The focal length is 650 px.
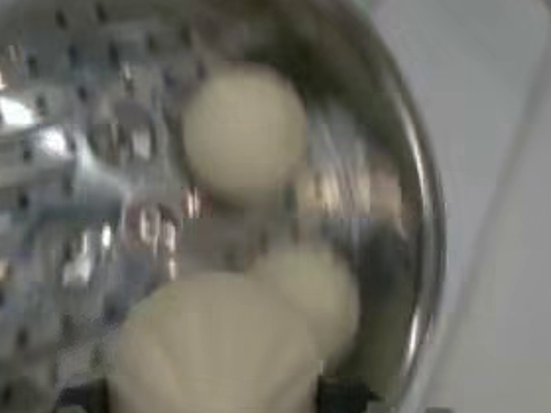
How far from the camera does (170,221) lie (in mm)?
372

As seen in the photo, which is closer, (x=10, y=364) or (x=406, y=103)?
(x=10, y=364)

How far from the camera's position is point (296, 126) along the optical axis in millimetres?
388

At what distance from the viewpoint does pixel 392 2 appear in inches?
27.93

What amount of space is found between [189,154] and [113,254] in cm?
7.4

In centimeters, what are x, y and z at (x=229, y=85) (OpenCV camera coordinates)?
(-2.8, -7.0, 38.1)

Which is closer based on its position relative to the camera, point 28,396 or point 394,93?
point 28,396

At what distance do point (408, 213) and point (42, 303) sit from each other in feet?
0.702

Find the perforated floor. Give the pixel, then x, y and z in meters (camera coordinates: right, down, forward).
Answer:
(14, 207), at (-0.138, 0.000, 0.327)

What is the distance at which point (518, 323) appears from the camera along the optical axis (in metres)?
0.615

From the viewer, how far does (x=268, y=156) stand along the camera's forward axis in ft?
1.228

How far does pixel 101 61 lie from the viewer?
1.214 feet

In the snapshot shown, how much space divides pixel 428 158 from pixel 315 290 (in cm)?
10.2

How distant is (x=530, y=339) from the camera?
1.957ft

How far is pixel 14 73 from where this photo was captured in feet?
1.119

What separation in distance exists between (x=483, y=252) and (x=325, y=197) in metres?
0.342

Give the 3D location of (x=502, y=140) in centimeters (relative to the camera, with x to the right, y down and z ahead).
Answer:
(24.4, -7.0, 75.4)

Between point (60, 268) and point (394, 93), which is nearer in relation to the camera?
point (60, 268)
